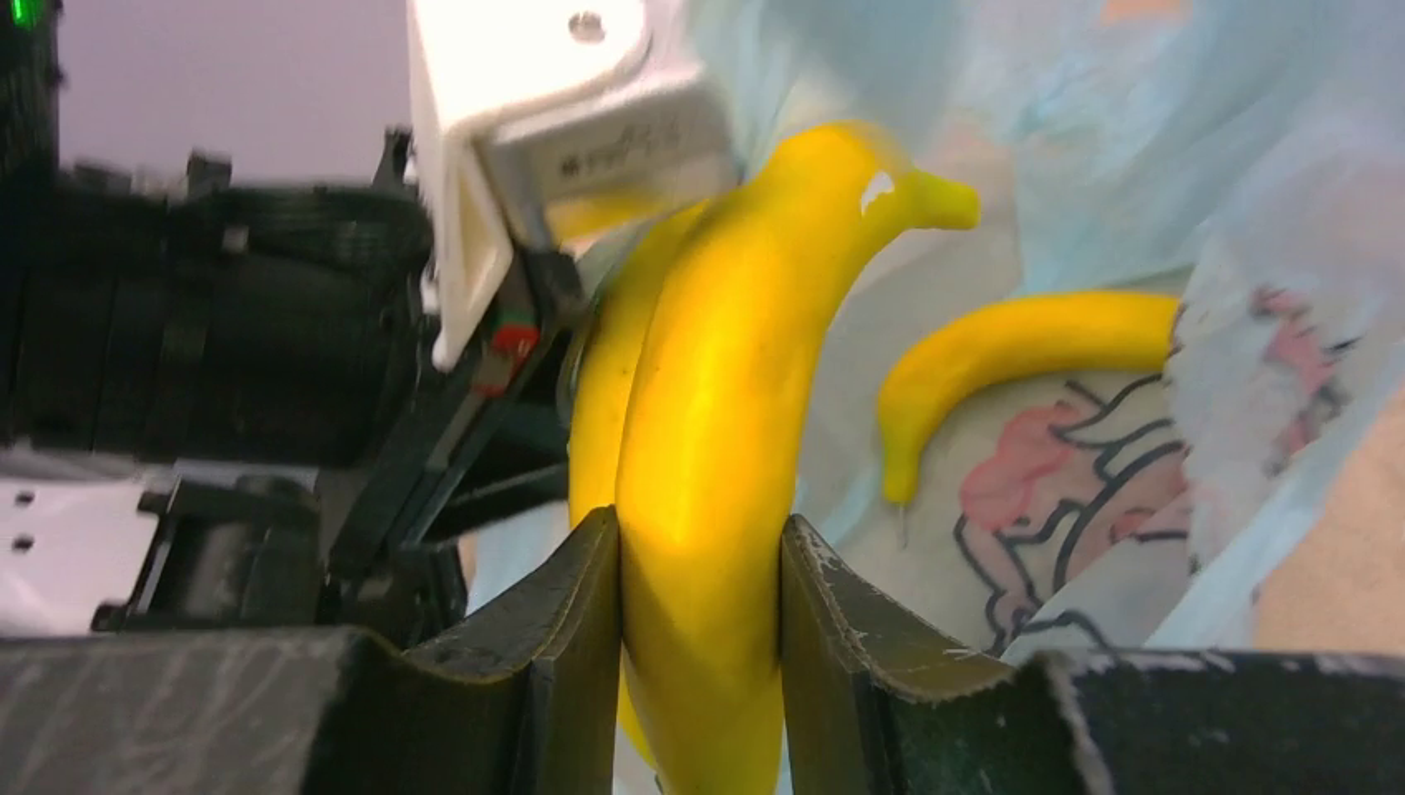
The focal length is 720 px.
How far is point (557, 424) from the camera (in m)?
0.201
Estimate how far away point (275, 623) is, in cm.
30.1
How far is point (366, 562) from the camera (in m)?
0.178
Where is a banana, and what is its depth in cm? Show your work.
Position in the image: (1099, 330)
Endpoints: (882, 438), (1150, 294)
Apparent size = sqrt((1150 - 882)^2 + (438 - 294)^2) = 304 px
Actual size: about 12.5 cm
Distance from the camera = focal length * actual size / apparent size = 720 * 12.5 / 304 = 29.6 cm
